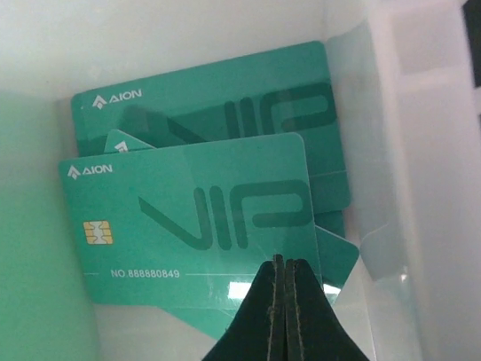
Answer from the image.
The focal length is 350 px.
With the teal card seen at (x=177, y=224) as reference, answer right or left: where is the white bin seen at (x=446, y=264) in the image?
right
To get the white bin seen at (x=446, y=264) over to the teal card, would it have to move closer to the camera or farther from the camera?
farther
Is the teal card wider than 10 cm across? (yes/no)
no
